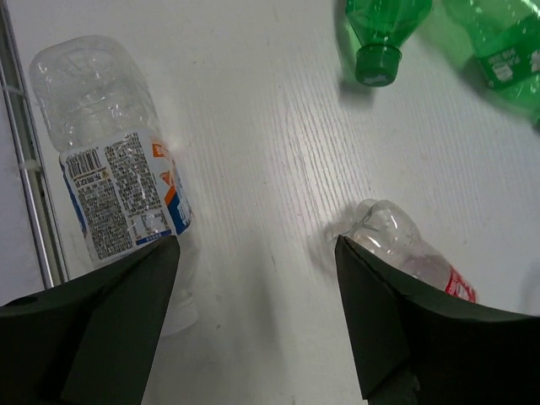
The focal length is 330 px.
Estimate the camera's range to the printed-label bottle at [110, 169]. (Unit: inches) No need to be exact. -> 8 inches
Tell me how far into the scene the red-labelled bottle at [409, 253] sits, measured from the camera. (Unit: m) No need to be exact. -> 0.21 meters
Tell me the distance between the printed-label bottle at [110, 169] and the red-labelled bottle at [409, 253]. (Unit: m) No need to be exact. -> 0.19 meters
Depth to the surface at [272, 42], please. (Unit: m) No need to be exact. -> 0.27 meters
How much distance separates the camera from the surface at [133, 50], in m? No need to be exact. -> 0.27 meters
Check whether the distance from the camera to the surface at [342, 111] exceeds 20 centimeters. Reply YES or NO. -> YES
